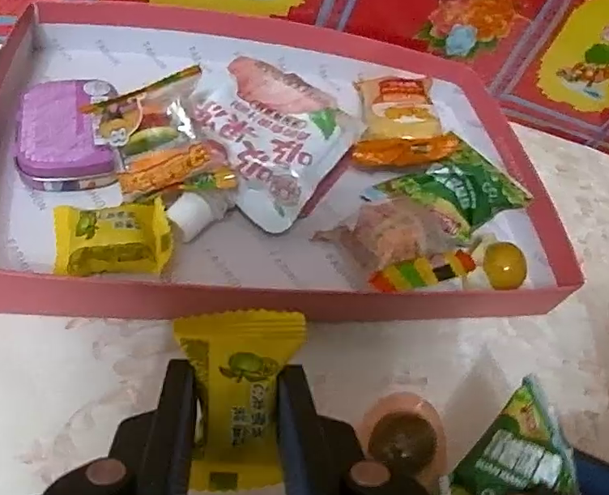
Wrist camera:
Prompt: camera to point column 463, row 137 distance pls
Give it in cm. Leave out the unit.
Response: 31.3

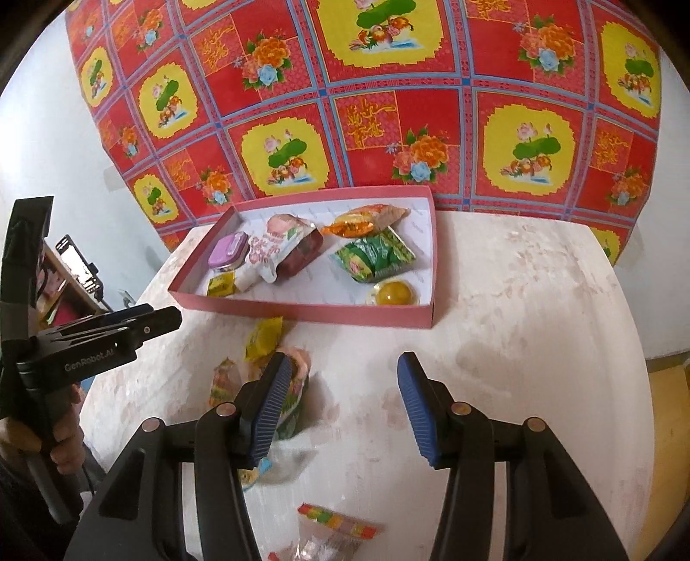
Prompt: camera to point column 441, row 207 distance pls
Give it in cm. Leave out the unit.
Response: 30.2

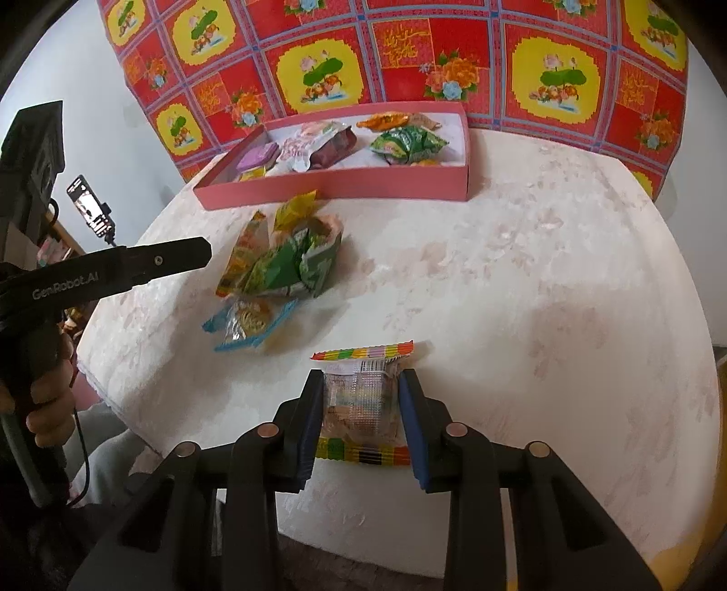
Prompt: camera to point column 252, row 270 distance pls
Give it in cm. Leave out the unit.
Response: 15.1

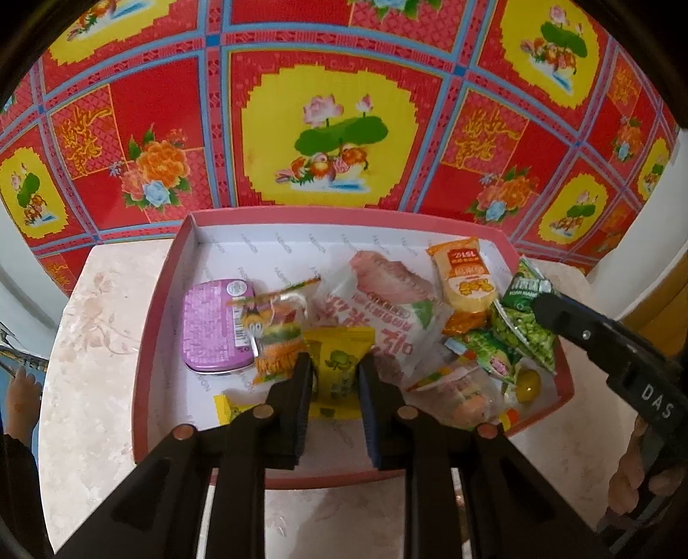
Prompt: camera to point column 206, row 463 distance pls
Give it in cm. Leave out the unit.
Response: 6.1

